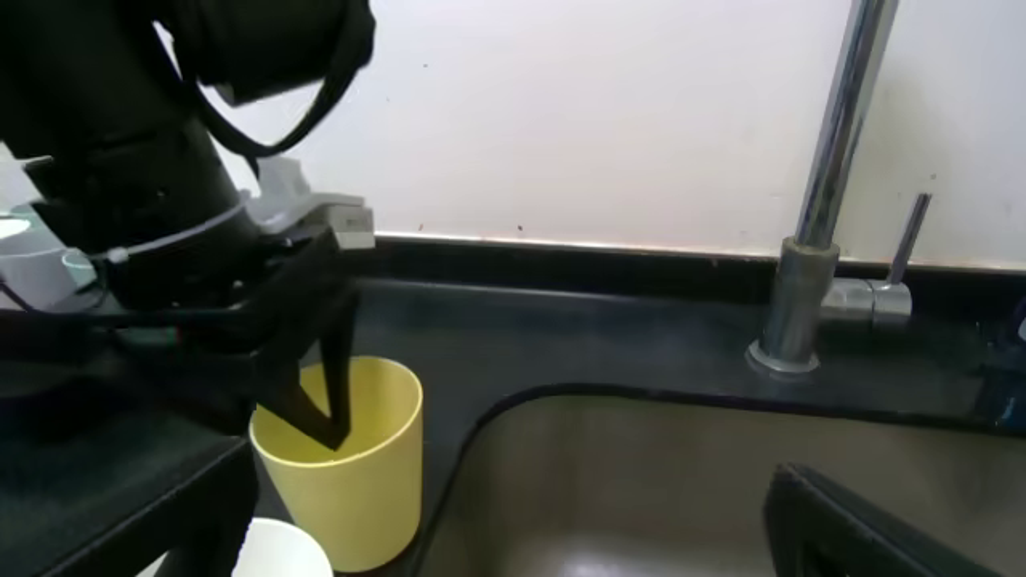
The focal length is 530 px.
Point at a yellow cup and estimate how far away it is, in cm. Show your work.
Location: (347, 488)
Edge pixels: (286, 504), (422, 432)
Apparent size = √((422 − 286)² + (504 − 432)²) = 154 px
Real size ≈ 6.5 cm
Depth = focal length × real size ÷ apparent size = 530 × 6.5 ÷ 154 = 22.4 cm
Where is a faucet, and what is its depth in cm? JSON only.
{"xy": [781, 351], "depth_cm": 37.3}
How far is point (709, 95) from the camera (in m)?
0.41
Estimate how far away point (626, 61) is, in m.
0.41
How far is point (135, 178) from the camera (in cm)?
17.5
